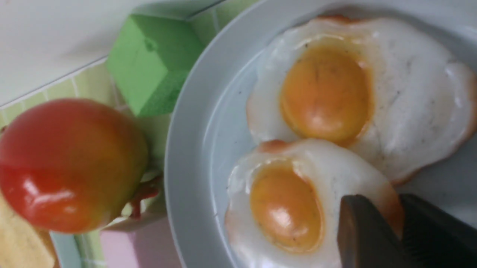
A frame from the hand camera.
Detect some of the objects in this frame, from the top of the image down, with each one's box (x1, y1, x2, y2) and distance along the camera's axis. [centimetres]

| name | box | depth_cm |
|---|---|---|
| light gray plate | [165, 0, 477, 268] | 17.8 |
| green block | [107, 15, 204, 117] | 15.3 |
| bread slice | [0, 195, 60, 268] | 30.2 |
| pink block | [100, 213, 181, 268] | 19.3 |

